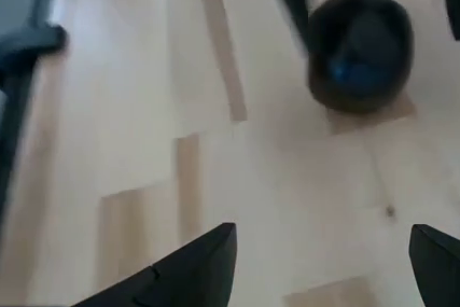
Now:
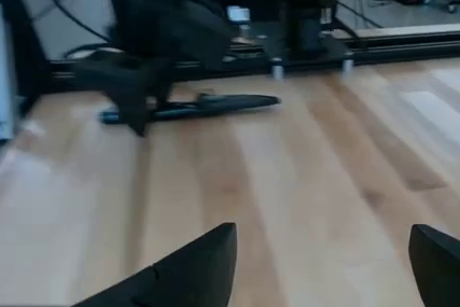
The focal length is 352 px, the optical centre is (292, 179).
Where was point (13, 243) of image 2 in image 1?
[105, 42]
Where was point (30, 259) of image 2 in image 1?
[126, 52]
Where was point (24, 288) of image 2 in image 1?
[130, 76]
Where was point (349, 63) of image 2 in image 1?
out of view
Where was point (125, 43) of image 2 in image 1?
moved
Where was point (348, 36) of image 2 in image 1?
out of view
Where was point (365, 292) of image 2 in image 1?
out of view
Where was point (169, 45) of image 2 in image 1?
moved
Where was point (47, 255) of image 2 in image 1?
[141, 48]
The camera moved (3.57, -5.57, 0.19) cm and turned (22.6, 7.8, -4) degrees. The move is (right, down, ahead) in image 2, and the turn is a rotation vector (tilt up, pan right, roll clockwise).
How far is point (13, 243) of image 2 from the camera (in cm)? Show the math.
Match in image 1: (105, 42)
Lens distortion: small
Corrected for the turn = (105, 42) rotated by (-22.6, -7.8, 4) degrees = (62, 168)
Parallax in y = 168 - 243 = -75 px
Pixels from centre = 168 - 179 = -11 px
Depth = (focal length * move down - pixels from centre * move ahead) / parallax = (352 * (-5.57) - (-11) * 0.19) / (-75) = (-1960.64 - (-2.09)) / (-75) = -1958.55 / (-75) = 26.1 cm
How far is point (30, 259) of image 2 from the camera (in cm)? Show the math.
Match in image 1: (126, 52)
Lens distortion: small
Corrected for the turn = (126, 52) rotated by (-22.6, -7.8, 4) degrees = (81, 179)
Parallax in y = 179 - 259 = -80 px
Pixels from centre = 179 - 179 = 0 px
Depth = (focal length * move down - pixels from centre * move ahead) / parallax = (352 * (-5.57) - 0 * 0.19) / (-80) = (-1960.64 - 0) / (-80) = -1960.64 / (-80) = 24.5 cm
